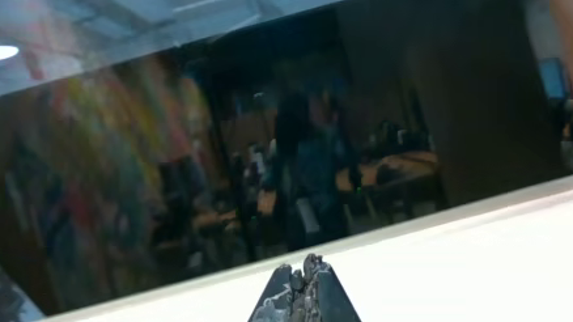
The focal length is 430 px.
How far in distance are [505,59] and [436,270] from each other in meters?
0.411

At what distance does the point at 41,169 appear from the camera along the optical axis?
0.819m

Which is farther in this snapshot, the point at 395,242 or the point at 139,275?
the point at 139,275

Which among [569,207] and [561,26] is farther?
[569,207]

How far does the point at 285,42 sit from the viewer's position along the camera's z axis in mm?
794

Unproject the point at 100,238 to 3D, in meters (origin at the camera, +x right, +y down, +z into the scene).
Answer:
(-0.361, 0.150, 0.833)

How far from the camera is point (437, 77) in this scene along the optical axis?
31.03 inches

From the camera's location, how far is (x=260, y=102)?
0.807 metres

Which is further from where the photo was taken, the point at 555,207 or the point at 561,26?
the point at 555,207

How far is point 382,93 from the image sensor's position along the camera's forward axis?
0.798 m

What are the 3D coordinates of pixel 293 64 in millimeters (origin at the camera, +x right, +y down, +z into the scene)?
(14, -182, 798)

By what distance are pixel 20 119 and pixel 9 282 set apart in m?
0.318

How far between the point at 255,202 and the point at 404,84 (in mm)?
363

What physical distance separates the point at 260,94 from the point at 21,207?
0.510 m

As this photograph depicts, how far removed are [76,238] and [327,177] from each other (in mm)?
501

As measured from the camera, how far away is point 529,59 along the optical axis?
2.516ft

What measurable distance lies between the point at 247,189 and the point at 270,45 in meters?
0.278

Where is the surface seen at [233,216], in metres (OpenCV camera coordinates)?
(-0.102, 0.107, 0.830)

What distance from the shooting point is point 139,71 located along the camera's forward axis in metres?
0.805

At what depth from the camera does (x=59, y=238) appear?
832mm

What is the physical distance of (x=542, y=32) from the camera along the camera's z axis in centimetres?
75.7
